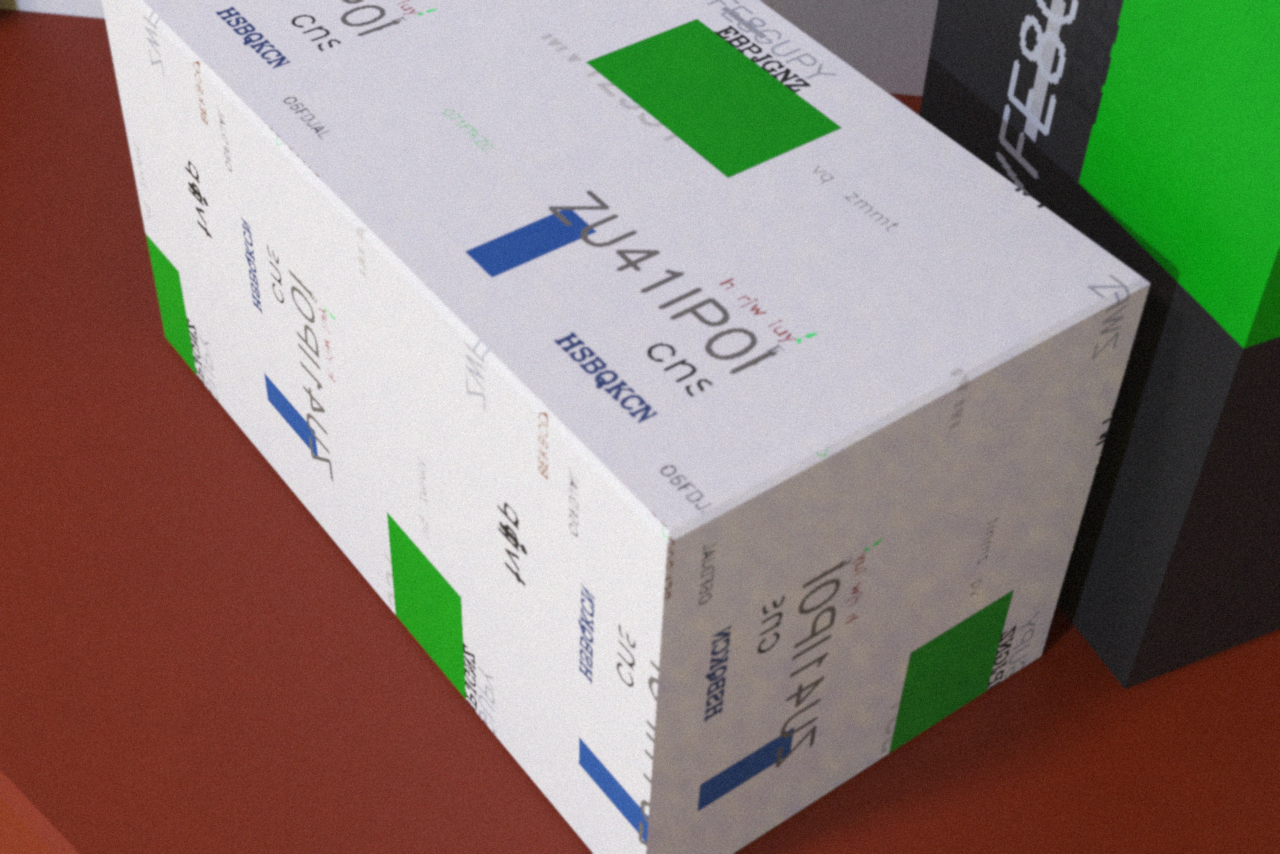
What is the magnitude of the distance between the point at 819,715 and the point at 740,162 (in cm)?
7.3

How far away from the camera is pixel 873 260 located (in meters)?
0.235

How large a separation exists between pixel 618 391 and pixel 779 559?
27 mm

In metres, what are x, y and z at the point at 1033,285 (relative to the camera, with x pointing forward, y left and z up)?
(0.232, -0.048, 0.017)

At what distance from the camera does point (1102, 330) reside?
234 mm

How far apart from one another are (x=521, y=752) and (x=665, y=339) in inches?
2.88

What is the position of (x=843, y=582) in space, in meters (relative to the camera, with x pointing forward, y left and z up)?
(0.232, -0.025, -0.019)

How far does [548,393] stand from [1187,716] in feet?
0.395

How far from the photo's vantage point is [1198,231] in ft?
0.774

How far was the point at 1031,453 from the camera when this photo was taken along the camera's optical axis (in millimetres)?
243

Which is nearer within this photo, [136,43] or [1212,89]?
[1212,89]

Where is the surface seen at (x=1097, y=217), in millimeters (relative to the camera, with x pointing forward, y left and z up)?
(255, -61, 28)

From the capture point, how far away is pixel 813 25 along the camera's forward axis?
381 mm

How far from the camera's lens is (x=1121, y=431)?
0.264 metres

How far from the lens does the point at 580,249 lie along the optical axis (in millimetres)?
234

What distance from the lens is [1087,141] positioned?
0.828 feet

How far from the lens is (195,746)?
270mm

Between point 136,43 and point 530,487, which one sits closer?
point 530,487

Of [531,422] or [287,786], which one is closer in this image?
[531,422]

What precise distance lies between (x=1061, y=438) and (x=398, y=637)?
103 millimetres

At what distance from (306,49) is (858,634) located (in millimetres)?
109
